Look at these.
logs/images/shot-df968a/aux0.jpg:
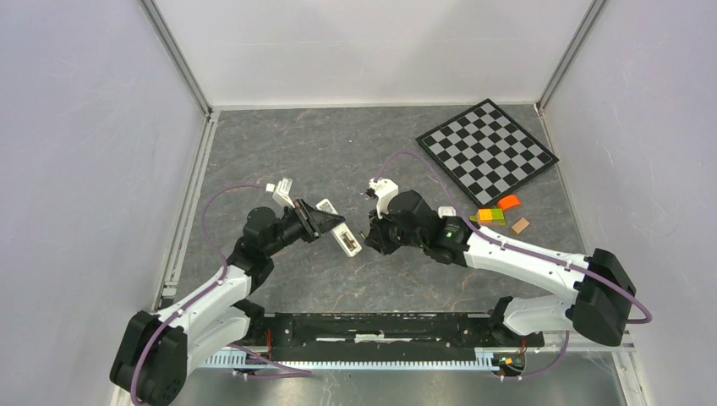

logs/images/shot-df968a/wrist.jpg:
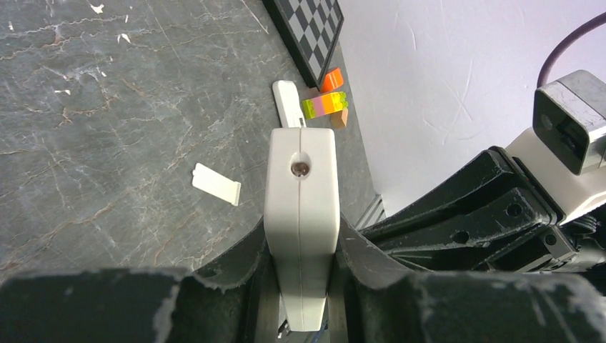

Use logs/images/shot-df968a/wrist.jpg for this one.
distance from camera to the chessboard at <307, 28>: 53.1 centimetres
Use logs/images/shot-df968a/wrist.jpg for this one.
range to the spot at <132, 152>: 24.1 centimetres
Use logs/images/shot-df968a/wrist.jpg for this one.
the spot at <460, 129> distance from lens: 72.1 centimetres
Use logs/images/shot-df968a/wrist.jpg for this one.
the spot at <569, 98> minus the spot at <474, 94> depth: -53.6 centimetres
